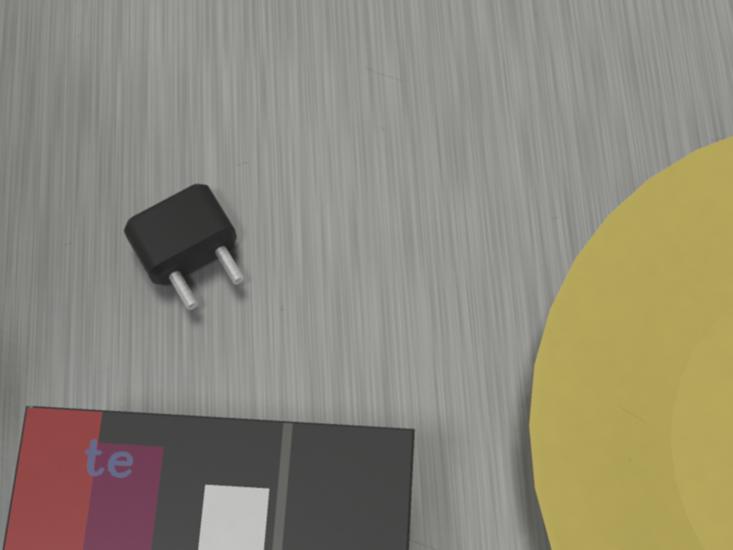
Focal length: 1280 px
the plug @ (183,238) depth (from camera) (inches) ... 18.1
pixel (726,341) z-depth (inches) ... 18.1
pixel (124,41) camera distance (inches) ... 20.1
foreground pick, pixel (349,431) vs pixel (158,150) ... pixel (349,431)
